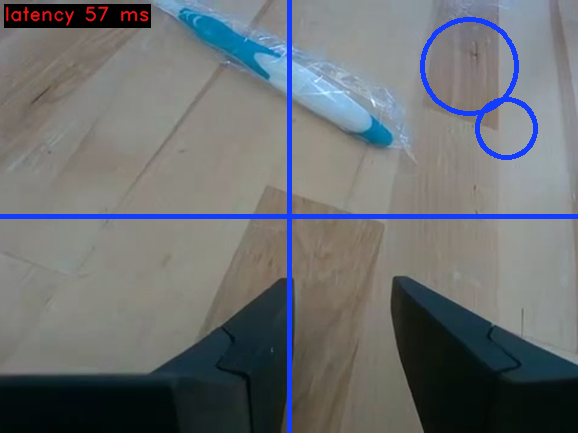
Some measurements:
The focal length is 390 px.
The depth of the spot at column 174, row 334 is 11.3 cm.
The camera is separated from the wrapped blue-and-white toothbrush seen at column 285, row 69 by 17.2 cm.
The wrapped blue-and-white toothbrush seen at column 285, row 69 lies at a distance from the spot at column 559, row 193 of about 13.1 cm.
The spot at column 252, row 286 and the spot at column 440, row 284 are 6.4 cm apart.
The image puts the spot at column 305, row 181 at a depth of 15.0 cm.
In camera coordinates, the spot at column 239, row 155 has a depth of 15.3 cm.
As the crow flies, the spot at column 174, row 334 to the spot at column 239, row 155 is 7.1 cm.
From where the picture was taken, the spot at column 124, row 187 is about 13.9 cm away.
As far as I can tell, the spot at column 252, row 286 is 12.4 cm from the camera.
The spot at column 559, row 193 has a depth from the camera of 16.1 cm.
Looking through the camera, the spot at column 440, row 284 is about 13.1 cm away.
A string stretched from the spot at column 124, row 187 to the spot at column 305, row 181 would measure 6.4 cm.
